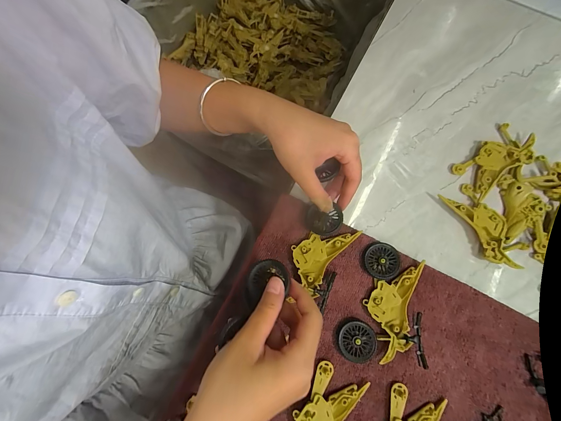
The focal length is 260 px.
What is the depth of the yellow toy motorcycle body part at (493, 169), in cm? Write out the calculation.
Opposite edges: (461, 191), (533, 134)
Physical size ≈ 10.6 cm
Size in pixels = sqrt((533 - 461)^2 + (191 - 134)^2) = 92 px
Depth = focal length * physical size / size in pixels = 260 * 10.6 / 92 = 30.0 cm
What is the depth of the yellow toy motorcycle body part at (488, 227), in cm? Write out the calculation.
Opposite edges: (438, 194), (522, 267)
Physical size ≈ 12.1 cm
Size in pixels = sqrt((522 - 438)^2 + (267 - 194)^2) = 111 px
Depth = focal length * physical size / size in pixels = 260 * 12.1 / 111 = 28.3 cm
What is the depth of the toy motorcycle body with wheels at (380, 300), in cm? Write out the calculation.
Opposite edges: (382, 242), (382, 364)
Physical size ≈ 12.2 cm
Size in pixels = 364 - 242 = 122 px
Depth = focal length * physical size / size in pixels = 260 * 12.2 / 122 = 26.0 cm
